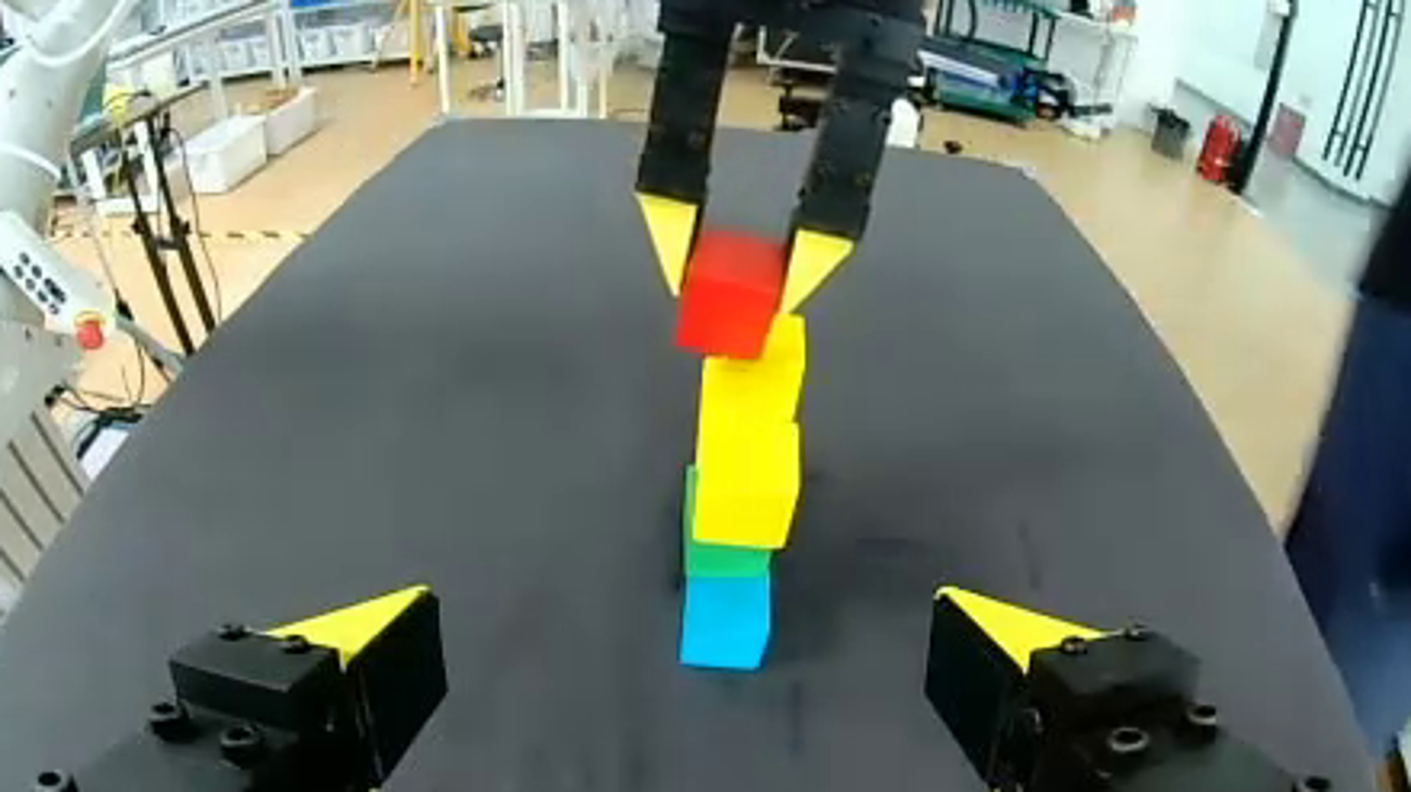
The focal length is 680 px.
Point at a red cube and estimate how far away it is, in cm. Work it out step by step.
Position in the image: (735, 270)
Edge pixels: (721, 354), (741, 236)
Span in pixels = √((741 - 721)² + (354 - 236)²) = 120 px
Real span ≈ 4.1 cm
Depth = focal length · real span / span in pixels = 680 · 4.1 / 120 = 23.2 cm
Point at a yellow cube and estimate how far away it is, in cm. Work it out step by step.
Position in the image: (748, 463)
Edge pixels: (742, 547), (753, 423)
Span in pixels = √((753 - 742)² + (547 - 423)²) = 124 px
Real span ≈ 4.0 cm
Depth = focal length · real span / span in pixels = 680 · 4.0 / 124 = 21.9 cm
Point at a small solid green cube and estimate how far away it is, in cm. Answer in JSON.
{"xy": [700, 559], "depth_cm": 23.1}
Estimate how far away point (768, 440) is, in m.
0.212
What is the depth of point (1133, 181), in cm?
305.9
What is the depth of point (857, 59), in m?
0.180
